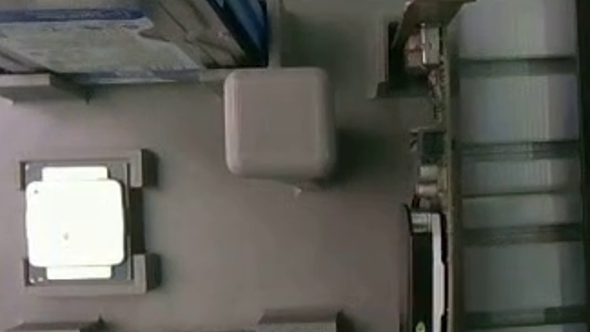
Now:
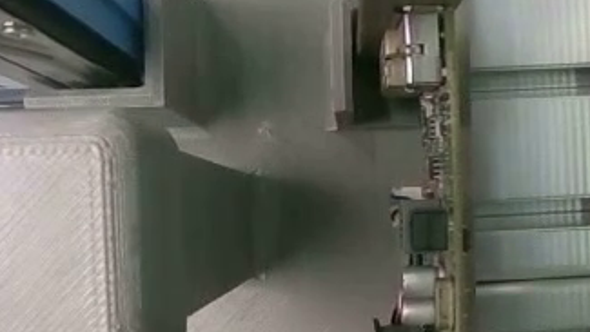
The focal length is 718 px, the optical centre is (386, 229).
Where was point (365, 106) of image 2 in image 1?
[394, 80]
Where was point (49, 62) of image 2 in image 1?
[227, 53]
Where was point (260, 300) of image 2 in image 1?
[326, 204]
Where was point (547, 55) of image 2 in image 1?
[509, 50]
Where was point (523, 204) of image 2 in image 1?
[494, 146]
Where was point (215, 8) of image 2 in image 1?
[298, 19]
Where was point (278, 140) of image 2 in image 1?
[338, 103]
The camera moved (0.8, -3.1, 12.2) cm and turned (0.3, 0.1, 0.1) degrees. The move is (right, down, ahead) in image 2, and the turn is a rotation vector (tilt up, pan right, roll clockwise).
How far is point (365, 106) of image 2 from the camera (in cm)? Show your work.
Match in image 1: (394, 80)
Lens distortion: small
Corrected for the turn = (394, 80) rotated by (-0.3, -0.1, -0.1) degrees = (392, 84)
Disparity in x = 392 - 365 = 27 px
Pixels from centre = 392 - 386 = 6 px
Depth = (focal length * move right - pixels from centre * move ahead) / disparity = (718 * 0.8 - 6 * 12.2) / 27 = (574.4 - 73.2) / 27 = 501.2 / 27 = 18.6 cm
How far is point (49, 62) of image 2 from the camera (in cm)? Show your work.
Match in image 1: (227, 53)
Lens distortion: small
Corrected for the turn = (227, 53) rotated by (-0.3, -0.1, -0.1) degrees = (226, 57)
Disparity in x = 226 - 49 = 177 px
Pixels from centre = 226 - 386 = -160 px
Depth = (focal length * move right - pixels from centre * move ahead) / disparity = (718 * 0.8 - (-160) * 12.2) / 177 = (574.4 - (-1952)) / 177 = 2526.4 / 177 = 14.3 cm
